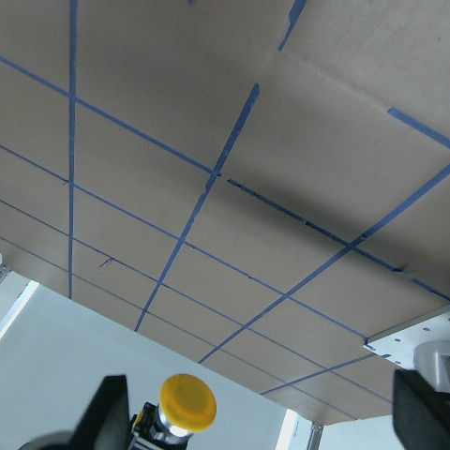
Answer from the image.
the yellow button at (187, 402) depth along approach from the jaw tips - 18.0 centimetres
the yellow button at (187, 402) sideways distance from gripper - 4.3 centimetres left
